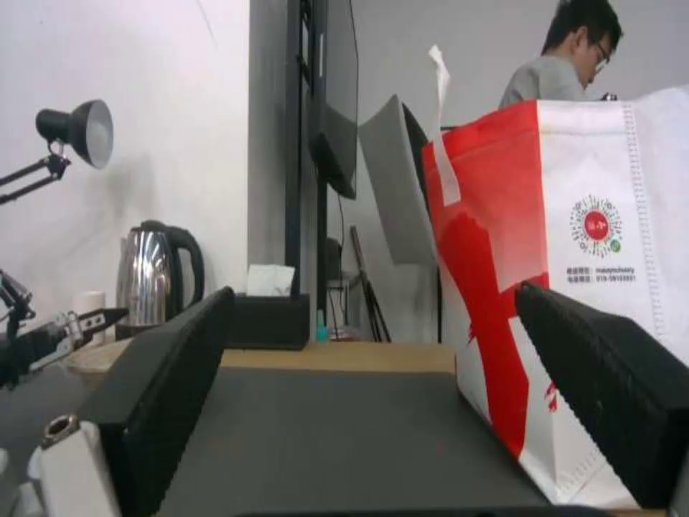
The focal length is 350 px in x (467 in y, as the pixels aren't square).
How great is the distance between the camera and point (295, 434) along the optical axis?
453mm

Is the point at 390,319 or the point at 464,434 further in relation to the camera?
the point at 390,319

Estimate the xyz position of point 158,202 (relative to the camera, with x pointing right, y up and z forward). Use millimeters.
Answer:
(-535, 125, 996)

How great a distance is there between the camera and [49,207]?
1034 millimetres

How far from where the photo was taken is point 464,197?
1.271ft

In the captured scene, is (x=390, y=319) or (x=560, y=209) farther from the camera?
(x=390, y=319)

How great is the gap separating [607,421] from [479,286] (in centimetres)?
30.3

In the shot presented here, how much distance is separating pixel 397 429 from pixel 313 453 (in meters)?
0.120

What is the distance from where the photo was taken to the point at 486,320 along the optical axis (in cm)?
37.3

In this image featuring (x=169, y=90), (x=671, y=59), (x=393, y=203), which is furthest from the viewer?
(x=671, y=59)

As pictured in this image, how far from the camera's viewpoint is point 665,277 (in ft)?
1.027

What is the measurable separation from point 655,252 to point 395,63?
333.0 cm

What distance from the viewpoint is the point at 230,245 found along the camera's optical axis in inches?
38.40

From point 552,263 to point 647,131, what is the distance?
133 millimetres

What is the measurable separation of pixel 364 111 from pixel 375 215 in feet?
2.486

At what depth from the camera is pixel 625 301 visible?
0.312 m

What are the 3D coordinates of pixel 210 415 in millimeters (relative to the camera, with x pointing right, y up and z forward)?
(-194, -164, 501)

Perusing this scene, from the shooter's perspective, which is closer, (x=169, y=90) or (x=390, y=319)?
(x=169, y=90)

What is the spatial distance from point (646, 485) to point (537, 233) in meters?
0.287

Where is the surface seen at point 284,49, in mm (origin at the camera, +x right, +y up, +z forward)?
(-219, 562, 1241)

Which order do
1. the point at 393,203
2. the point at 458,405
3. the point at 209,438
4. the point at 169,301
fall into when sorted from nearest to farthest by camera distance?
the point at 209,438
the point at 458,405
the point at 169,301
the point at 393,203

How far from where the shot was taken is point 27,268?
104.5 cm

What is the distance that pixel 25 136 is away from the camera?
1038 mm
